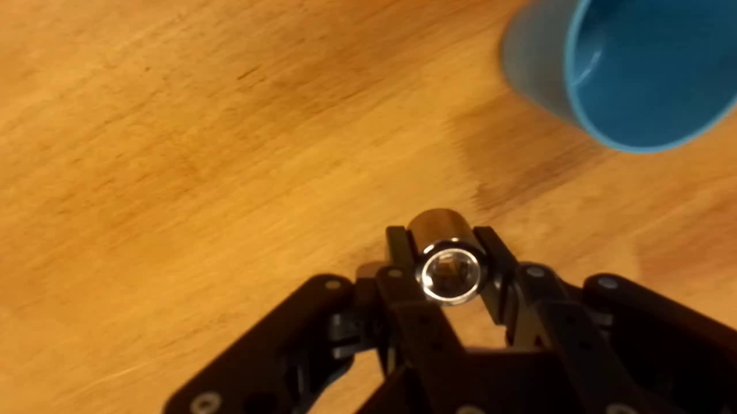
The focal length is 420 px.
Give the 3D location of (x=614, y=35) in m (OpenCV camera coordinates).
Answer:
(0.121, -0.086, 0.208)

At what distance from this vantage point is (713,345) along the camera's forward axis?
0.312 ft

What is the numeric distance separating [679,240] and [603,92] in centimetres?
13.0

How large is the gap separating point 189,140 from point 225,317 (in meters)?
0.11

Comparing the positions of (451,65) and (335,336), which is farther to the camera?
(451,65)

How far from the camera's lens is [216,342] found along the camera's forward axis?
0.27 m

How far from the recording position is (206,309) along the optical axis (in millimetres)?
256

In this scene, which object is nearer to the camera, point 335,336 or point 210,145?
point 335,336

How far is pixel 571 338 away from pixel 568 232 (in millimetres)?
188

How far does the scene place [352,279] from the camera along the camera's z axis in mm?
258

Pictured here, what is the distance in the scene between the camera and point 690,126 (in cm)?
15.8

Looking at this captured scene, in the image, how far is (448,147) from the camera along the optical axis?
23.5 centimetres

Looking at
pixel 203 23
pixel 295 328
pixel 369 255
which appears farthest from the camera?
pixel 369 255

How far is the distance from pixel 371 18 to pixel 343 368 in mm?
165

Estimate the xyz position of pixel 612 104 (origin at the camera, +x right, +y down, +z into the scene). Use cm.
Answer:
(11.2, -4.8, 19.5)

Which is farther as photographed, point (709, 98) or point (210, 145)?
point (210, 145)

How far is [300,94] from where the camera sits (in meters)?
0.22

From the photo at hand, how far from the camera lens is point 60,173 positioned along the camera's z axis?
0.724 ft

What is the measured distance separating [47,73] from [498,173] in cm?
23.7

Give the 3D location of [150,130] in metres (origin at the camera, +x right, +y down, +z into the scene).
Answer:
(-0.113, -0.040, 0.217)

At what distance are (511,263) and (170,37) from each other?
0.19 m

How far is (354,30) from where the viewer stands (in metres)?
0.21

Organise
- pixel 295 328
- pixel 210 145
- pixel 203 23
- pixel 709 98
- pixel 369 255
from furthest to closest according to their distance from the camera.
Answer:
1. pixel 369 255
2. pixel 210 145
3. pixel 203 23
4. pixel 709 98
5. pixel 295 328
